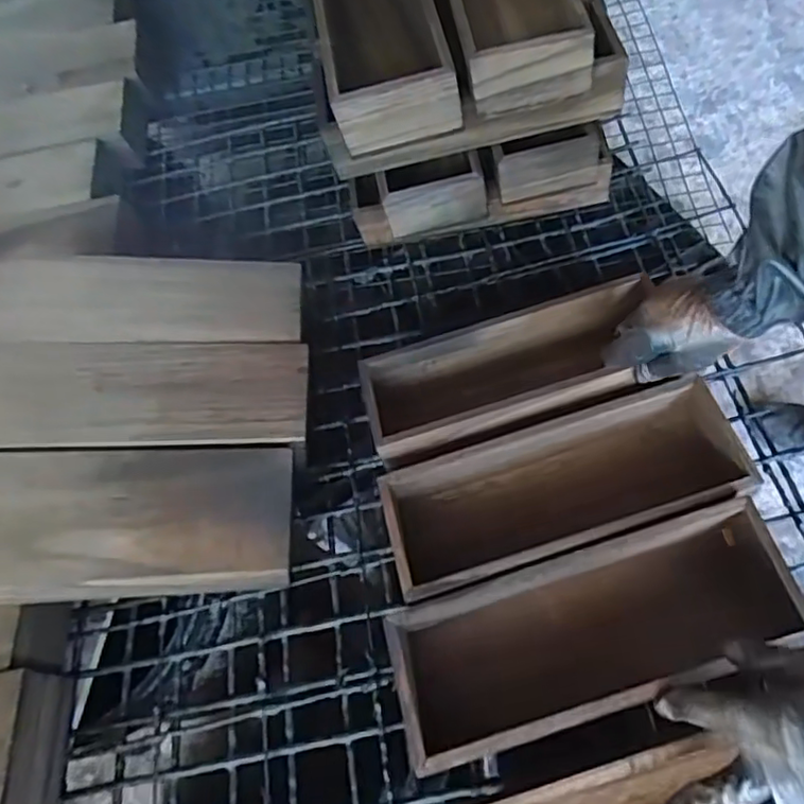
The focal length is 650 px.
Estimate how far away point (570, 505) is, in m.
0.495
